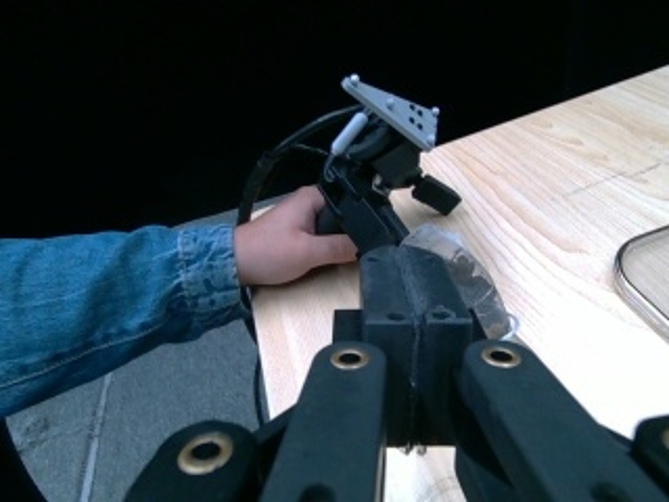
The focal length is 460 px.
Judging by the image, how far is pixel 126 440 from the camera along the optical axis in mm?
1087

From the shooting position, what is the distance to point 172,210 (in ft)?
3.375

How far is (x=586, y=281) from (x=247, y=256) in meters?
0.252

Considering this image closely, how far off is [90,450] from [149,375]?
0.212 meters

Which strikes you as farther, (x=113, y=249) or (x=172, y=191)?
(x=172, y=191)

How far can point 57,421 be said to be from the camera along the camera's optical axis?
118.0 centimetres

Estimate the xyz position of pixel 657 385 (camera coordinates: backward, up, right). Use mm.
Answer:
(-246, -77, 184)

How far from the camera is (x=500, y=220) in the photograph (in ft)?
1.267

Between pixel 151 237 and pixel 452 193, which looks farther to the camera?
pixel 452 193

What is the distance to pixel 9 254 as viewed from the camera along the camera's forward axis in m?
0.332

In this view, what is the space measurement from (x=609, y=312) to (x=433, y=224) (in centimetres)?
16.2

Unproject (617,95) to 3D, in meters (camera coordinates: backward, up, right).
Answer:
(-0.493, 0.177, 0.321)

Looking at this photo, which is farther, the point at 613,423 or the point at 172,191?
the point at 172,191

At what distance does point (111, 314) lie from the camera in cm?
33.8

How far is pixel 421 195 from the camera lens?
0.394m

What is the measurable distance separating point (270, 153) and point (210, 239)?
0.082 metres

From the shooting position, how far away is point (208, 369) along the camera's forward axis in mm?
1200

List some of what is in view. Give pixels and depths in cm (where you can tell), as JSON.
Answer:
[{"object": "clear plastic cup", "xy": [463, 275]}, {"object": "denim sleeve", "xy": [53, 304], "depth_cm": 32.3}]
